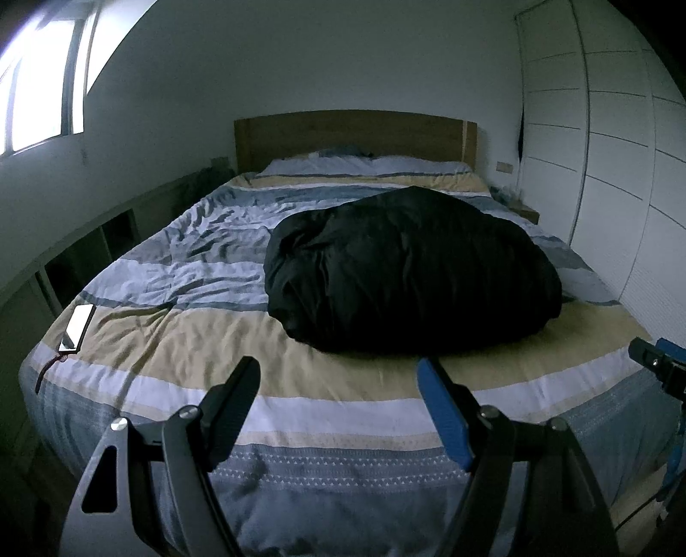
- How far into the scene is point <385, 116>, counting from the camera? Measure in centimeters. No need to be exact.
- 160 centimeters.
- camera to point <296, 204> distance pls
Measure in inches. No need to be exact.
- 43 inches.
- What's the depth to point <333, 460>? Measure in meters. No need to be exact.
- 0.24 meters.
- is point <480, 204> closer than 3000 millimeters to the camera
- Yes.
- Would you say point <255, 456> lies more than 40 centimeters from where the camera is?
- No.
